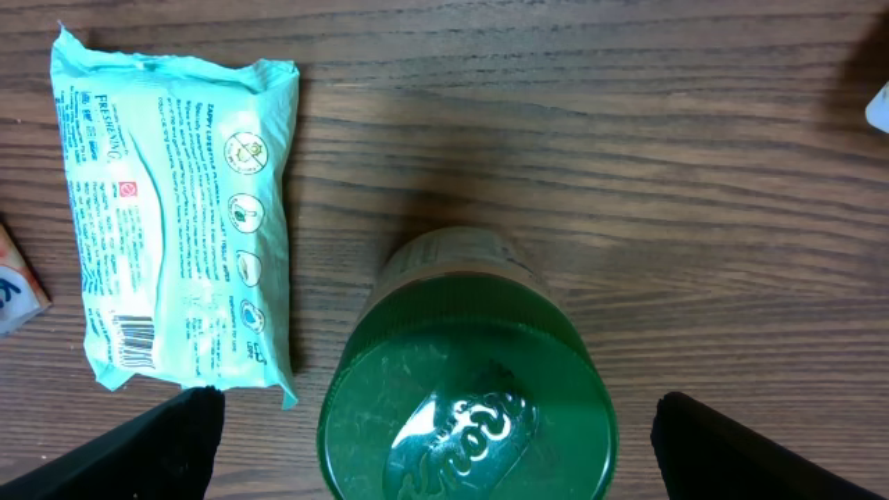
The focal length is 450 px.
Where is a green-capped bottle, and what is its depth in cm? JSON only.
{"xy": [466, 375], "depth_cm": 8.7}
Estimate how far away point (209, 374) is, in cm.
16.8
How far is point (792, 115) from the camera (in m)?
0.157
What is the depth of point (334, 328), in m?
0.182
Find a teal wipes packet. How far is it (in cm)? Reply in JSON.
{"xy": [181, 209], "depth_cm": 14.8}
